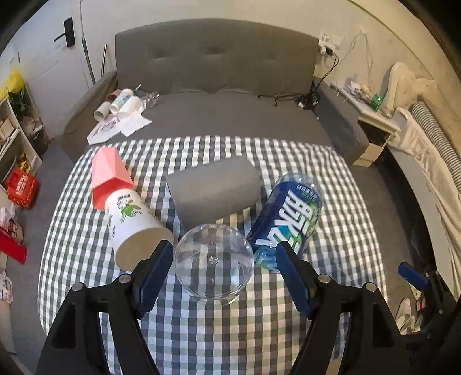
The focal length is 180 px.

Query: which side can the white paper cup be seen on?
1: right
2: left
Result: 2: left
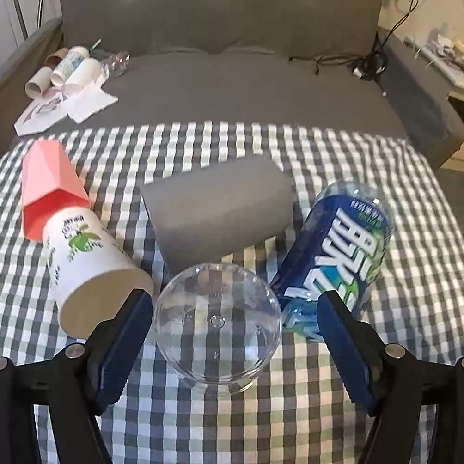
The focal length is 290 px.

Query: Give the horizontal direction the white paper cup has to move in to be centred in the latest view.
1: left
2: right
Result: 2: right
